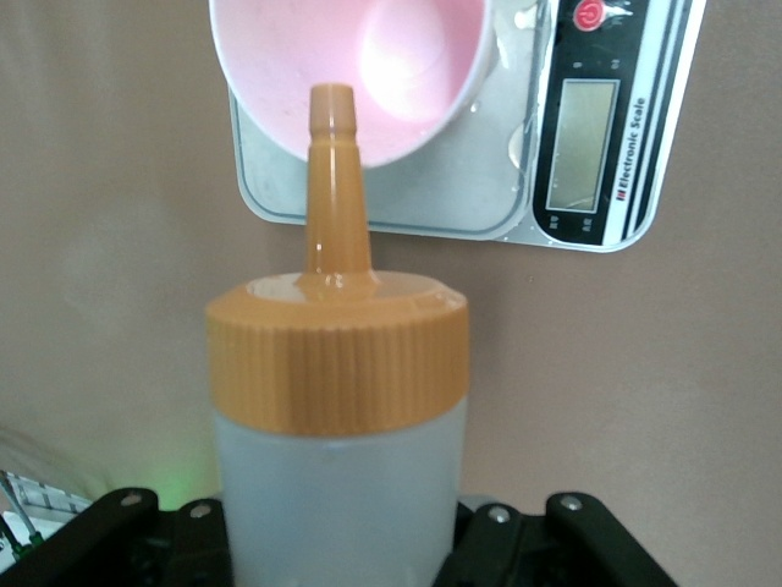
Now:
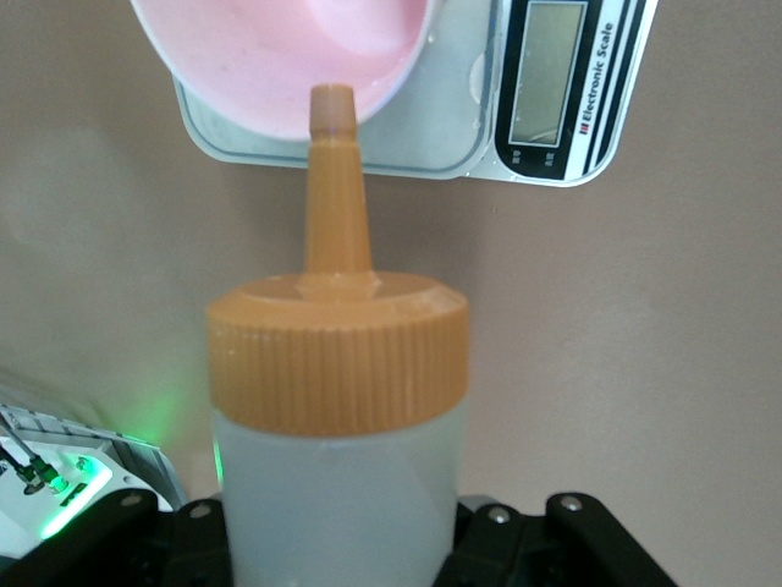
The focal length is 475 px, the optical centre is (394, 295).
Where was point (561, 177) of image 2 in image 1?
[599, 243]
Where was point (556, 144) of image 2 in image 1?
[594, 210]
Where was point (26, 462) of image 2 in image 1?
[25, 540]
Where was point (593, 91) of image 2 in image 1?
[628, 159]
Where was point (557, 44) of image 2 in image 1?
[592, 117]
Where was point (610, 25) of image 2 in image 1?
[642, 99]
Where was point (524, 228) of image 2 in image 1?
[562, 298]
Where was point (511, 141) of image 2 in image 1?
[548, 207]
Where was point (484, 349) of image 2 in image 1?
[519, 429]
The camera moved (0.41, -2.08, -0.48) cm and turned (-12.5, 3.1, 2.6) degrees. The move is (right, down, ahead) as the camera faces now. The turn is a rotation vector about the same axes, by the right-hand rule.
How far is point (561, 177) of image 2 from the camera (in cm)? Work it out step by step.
In image 1: (599, 243)
Lens distortion: small
Without the rotation = (599, 243) rotated by (12.5, -3.1, -2.6) degrees = (574, 127)
Shift in y = 127 − 177 = -50 px
Pixels from centre = 127 − 295 = -168 px
Depth = (focal length × move down − pixels from centre × move ahead) ÷ shift = (475 × (-2.08) − (-168) × (-0.48)) ÷ (-50) = (-988 − 80.64) ÷ (-50) = -1068.64 ÷ (-50) = 21.4 cm
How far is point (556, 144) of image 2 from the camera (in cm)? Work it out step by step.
In image 1: (594, 210)
Lens distortion: small
Without the rotation = (594, 210) rotated by (12.5, -3.1, -2.6) degrees = (570, 91)
Shift in y = 91 − 144 = -53 px
Pixels from centre = 91 − 295 = -204 px
Depth = (focal length × move down − pixels from centre × move ahead) ÷ shift = (475 × (-2.08) − (-204) × (-0.48)) ÷ (-53) = (-988 − 97.92) ÷ (-53) = -1085.92 ÷ (-53) = 20.5 cm
